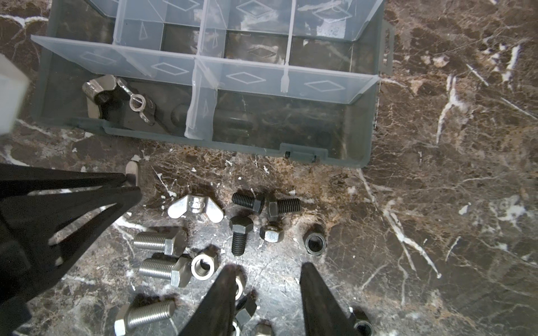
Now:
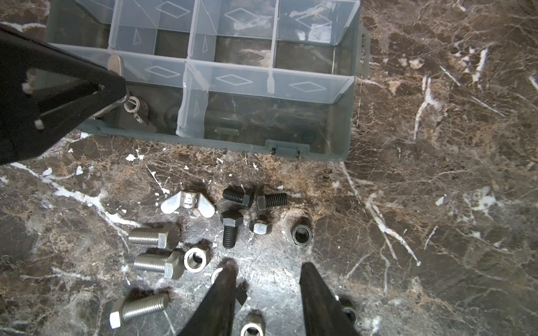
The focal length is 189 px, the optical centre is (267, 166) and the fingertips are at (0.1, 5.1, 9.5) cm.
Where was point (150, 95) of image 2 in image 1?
[156, 93]
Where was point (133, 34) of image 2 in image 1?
[139, 28]
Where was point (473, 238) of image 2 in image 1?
[499, 250]
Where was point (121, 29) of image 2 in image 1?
[126, 23]
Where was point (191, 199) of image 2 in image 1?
[199, 203]
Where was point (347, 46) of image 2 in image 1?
[367, 42]
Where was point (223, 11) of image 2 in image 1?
[233, 3]
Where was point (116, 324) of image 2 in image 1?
[121, 331]
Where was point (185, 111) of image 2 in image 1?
[194, 111]
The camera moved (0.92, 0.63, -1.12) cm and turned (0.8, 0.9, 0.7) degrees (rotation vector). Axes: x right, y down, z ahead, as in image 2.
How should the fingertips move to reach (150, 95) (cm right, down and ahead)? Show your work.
Match in image 1: (156, 93)
Lens distortion: small
Corrected for the turn = (156, 93) rotated by (-0.8, -0.9, -0.7) degrees = (152, 97)
Parallax in x = 152 - 150 = 2 px, too small to triangulate
Depth by eye ≈ 22.4 cm
Right of the camera ≈ -14.0 cm
Down from the camera ≈ -7.9 cm
From the fingertips = (right, down, depth) - fingertips = (-14.0, -7.9, 22.4) - (0.1, 5.1, 9.5) = (-14.1, -13.0, 12.9) cm
Between the fingers? no
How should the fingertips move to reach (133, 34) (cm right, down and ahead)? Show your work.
Match in image 1: (139, 28)
Lens distortion: small
Corrected for the turn = (139, 28) rotated by (-0.8, -0.9, -0.7) degrees = (134, 32)
Parallax in y = 32 - 34 = -2 px, too small to triangulate
Depth by eye ≈ 19.2 cm
Right of the camera ≈ -13.7 cm
Down from the camera ≈ -12.6 cm
From the fingertips = (right, down, depth) - fingertips = (-13.7, -12.6, 19.2) - (0.1, 5.1, 9.5) = (-13.8, -17.7, 9.7) cm
Between the fingers? no
